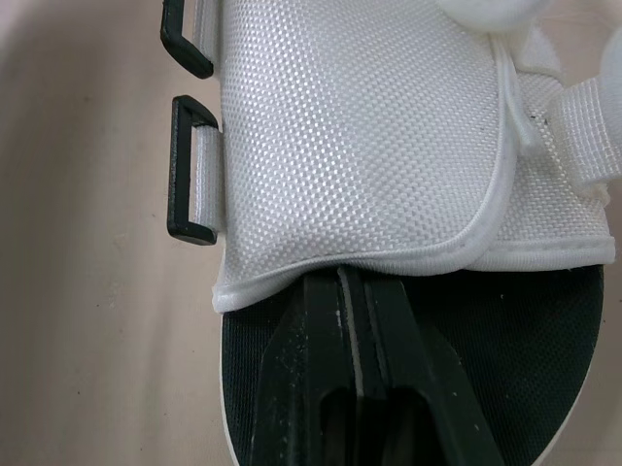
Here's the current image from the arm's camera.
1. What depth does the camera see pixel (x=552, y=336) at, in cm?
Depth: 9.5 cm.
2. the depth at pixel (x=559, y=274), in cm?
Somewhere near 10.0 cm.
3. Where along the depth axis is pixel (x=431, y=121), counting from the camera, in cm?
Pixel (x=431, y=121) sits about 8.6 cm away.
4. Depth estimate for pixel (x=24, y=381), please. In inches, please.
Close to 4.7 in.
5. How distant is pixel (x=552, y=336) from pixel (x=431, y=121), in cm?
Approximately 6.1 cm.
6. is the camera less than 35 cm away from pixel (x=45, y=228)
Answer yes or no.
yes
